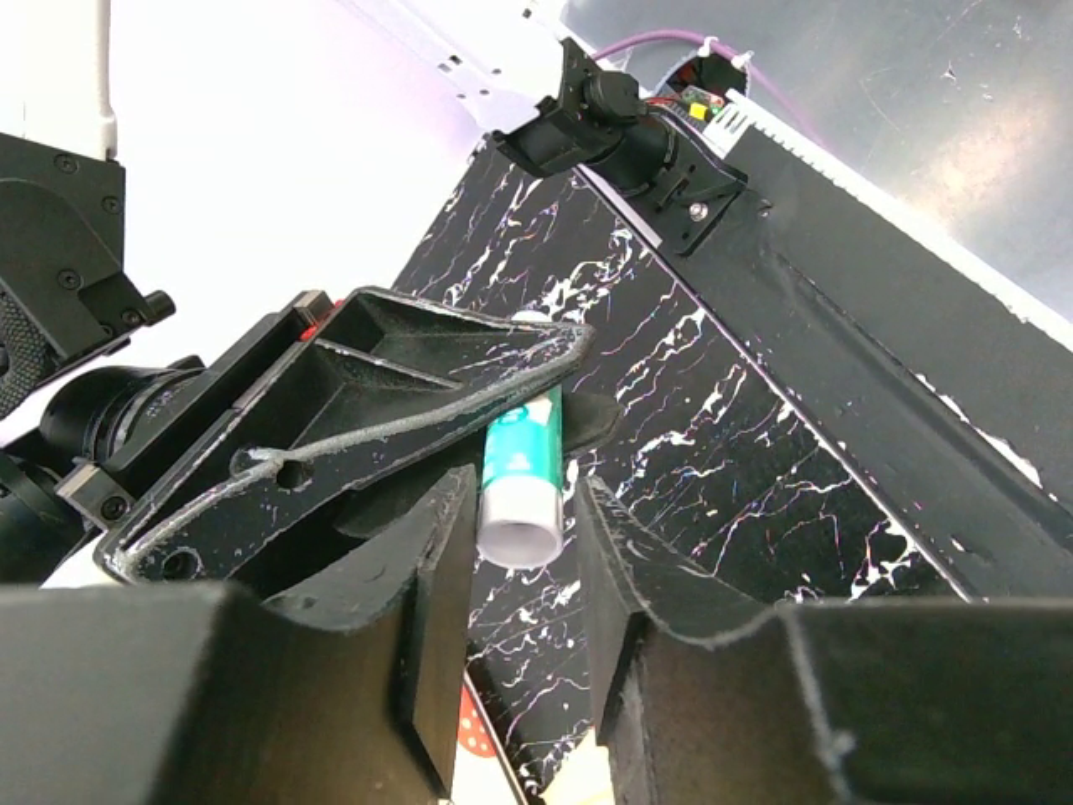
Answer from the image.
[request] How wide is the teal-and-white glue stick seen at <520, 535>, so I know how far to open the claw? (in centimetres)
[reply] 1.8 cm
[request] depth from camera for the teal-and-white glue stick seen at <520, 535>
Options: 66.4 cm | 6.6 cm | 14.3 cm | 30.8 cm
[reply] 14.3 cm
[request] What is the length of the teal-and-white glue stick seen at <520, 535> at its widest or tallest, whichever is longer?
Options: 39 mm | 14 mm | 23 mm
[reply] 39 mm
